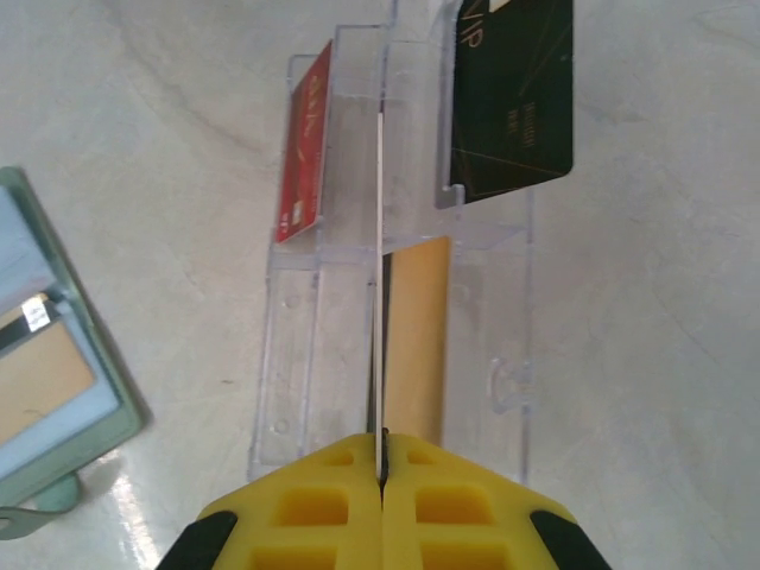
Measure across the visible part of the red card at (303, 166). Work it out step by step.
Actual size ≈ 8.4 cm
Edge pixels: (296, 233), (315, 59)
Size in the image = √((315 − 296)² + (233 − 59)²) = 175 px
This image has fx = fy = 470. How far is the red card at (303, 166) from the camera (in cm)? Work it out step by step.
Distance = focal length × actual size / size in the image = 470 × 8.4 / 175 = 22.6 cm
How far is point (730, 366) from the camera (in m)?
0.230
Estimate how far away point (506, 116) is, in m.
0.149
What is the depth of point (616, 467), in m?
0.224
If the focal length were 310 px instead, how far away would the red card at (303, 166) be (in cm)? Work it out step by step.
Distance = focal length × actual size / size in the image = 310 × 8.4 / 175 = 14.9 cm
